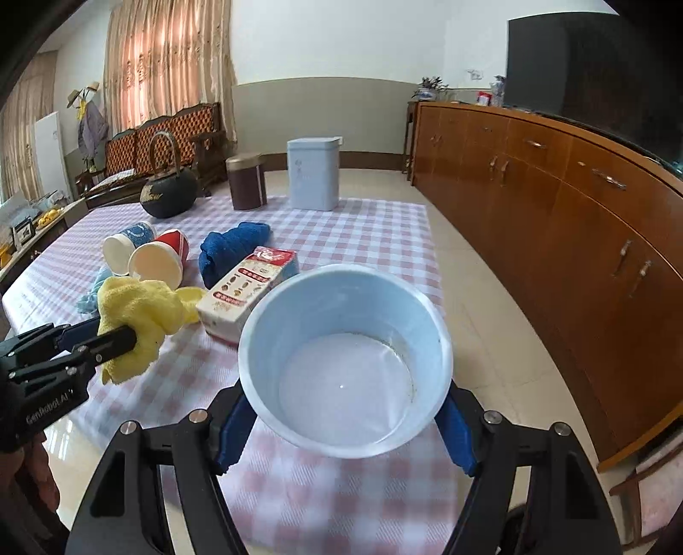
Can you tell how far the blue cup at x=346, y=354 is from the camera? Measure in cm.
12.7 centimeters
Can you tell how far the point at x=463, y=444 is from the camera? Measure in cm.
6.8 centimeters
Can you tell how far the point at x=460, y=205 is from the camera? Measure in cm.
136.3 centimeters
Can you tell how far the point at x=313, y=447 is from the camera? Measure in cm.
7.0 centimeters
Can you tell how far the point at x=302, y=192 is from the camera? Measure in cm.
42.8 centimeters
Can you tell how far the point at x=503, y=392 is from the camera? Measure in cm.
64.5 centimeters
